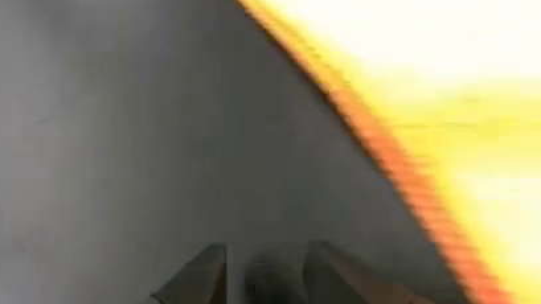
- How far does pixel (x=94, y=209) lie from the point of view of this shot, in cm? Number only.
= 12.7
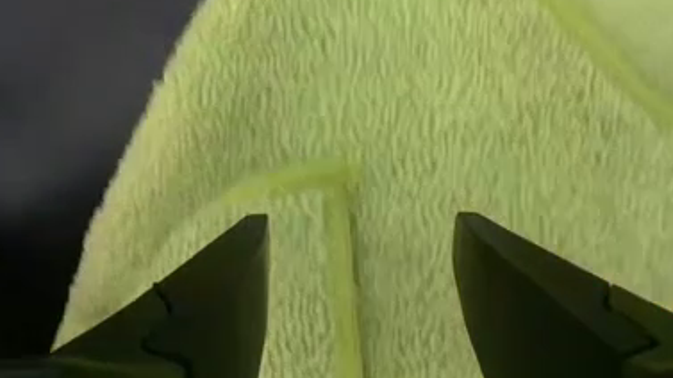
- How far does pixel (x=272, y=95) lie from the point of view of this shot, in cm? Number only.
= 14.6
